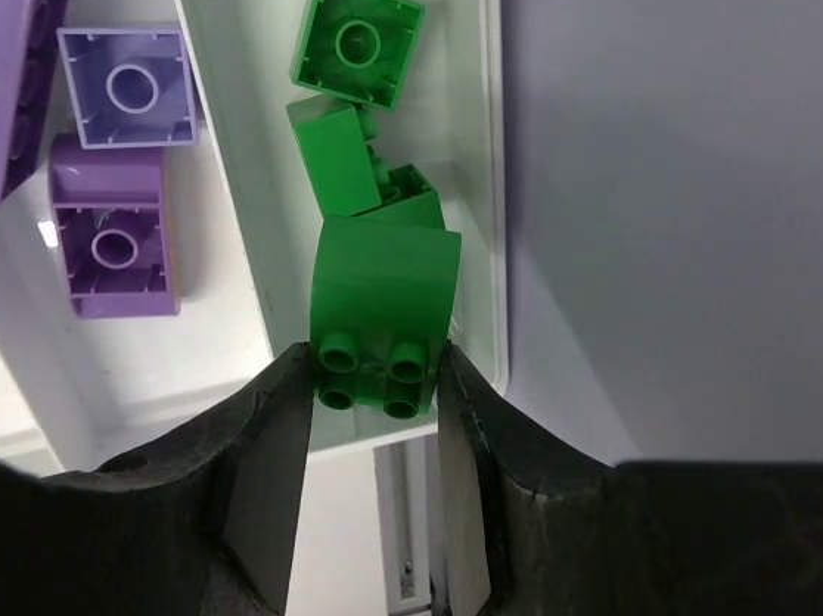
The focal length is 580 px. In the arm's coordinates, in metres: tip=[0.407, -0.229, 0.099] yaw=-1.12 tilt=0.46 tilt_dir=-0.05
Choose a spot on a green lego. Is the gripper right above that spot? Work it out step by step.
Green lego: pixel (359, 36)
Going straight down, the gripper lands at: (374, 356)
Offset right in the image ≈ 0.009 m (as if seen from straight overhead; perspective puts the point's pixel left of the landing spot)
Offset up in the image ≈ 0.072 m
Image right, in the arm's axes = (cos(yaw), sin(yaw)) = (cos(-1.12), sin(-1.12)) = (0.436, -0.900)
Image up, in the arm's axes = (-sin(yaw), cos(yaw)) = (0.900, 0.436)
Move = offset right × image right + offset up × image up = 0.009 × (0.436, -0.900) + 0.072 × (0.900, 0.436) = (0.069, 0.023) m
Target = tip + move = (0.407, -0.229) + (0.069, 0.023) = (0.476, -0.206) m
Distance to move = √(0.069² + 0.023²) = 0.073 m
Lined up (within 0.02 m)? 0.073 ≥ 0.02, so no
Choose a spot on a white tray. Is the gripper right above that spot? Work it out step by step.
White tray: pixel (106, 383)
Going straight down, the gripper lands at: (374, 356)
Offset right in the image ≈ -0.091 m
Offset up in the image ≈ -0.053 m
Image right, in the arm's axes = (cos(yaw), sin(yaw)) = (cos(-1.12), sin(-1.12)) = (0.436, -0.900)
Image up, in the arm's axes = (-sin(yaw), cos(yaw)) = (0.900, 0.436)
Move = offset right × image right + offset up × image up = -0.091 × (0.436, -0.900) + (-0.053) × (0.900, 0.436) = (-0.087, 0.059) m
Target = tip + move = (0.407, -0.229) + (-0.087, 0.059) = (0.320, -0.170) m
Distance to move = √((-0.087)² + 0.059²) = 0.105 m
Lined up (within 0.02 m)? 0.105 ≥ 0.02, so no
